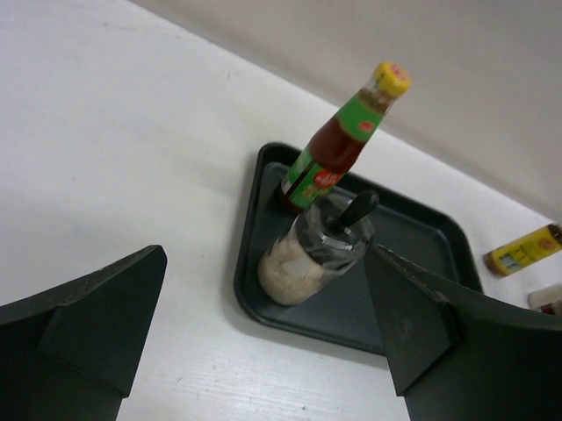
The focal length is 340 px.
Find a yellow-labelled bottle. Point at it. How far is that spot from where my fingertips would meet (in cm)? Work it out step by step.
Where the fingertips would meet: pixel (263, 253), depth ≈ 14.9 cm
Yellow-labelled bottle: pixel (539, 245), depth ≈ 47.7 cm
Ahead = object depth − fingertip depth = 47.7 − 14.9 = 32.8 cm
Right of the fingertips ≈ 37.8 cm
Down from the fingertips ≈ 2.5 cm
Straight-line distance = √(ahead² + right² + down²) = √(32.8² + 37.8² + 2.5²) = 50.1 cm
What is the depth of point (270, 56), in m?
0.575
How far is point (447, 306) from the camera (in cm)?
8.1
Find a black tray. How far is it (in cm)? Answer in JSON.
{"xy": [338, 316], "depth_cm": 36.0}
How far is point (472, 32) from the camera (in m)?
0.494
